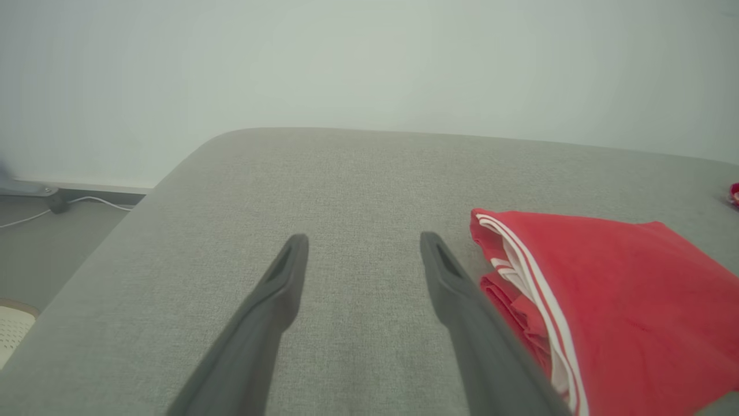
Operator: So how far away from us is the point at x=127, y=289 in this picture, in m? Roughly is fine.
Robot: The camera is separated from the point at x=127, y=289 by 0.22m.
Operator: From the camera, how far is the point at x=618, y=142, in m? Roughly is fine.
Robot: Relative to the camera, the point at x=618, y=142 sits at a depth of 0.64m.
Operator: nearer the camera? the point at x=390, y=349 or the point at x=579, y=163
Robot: For the point at x=390, y=349 versus the point at x=579, y=163, closer to the camera is the point at x=390, y=349.
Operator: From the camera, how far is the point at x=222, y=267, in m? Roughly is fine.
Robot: The point at x=222, y=267 appears at a camera distance of 0.24m.
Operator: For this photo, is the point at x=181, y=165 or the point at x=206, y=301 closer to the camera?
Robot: In the depth comparison of the point at x=181, y=165 and the point at x=206, y=301, the closer one is the point at x=206, y=301.
